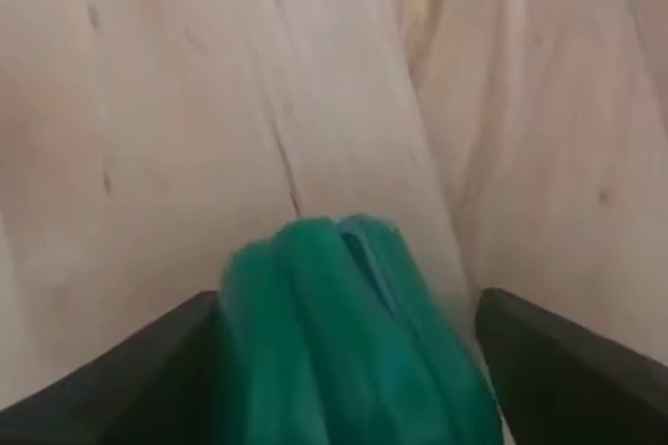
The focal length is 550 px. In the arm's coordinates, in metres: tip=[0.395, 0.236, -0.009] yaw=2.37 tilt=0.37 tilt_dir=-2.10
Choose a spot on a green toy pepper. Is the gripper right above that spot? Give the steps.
Green toy pepper: at (348, 371)
Spot straight below the gripper: (360, 307)
Offset right in the picture ≈ -0.001 m
Offset up in the picture ≈ -0.004 m
Picture right, in the arm's axes = (cos(yaw), sin(yaw)) = (cos(2.37), sin(2.37)) = (-0.717, 0.697)
Picture up, in the arm's axes = (-sin(yaw), cos(yaw)) = (-0.697, -0.717)
Move = offset right · picture right + offset up · picture up = -0.001 · (-0.717, 0.697) + (-0.004) · (-0.697, -0.717) = (0.004, 0.002) m
Target = tip + move = (0.395, 0.236) + (0.004, 0.002) = (0.399, 0.238) m
Length of the move = √(0.004² + 0.002²) = 0.004 m
Lined up (within 0.02 m)? 0.004 < 0.02, so yes
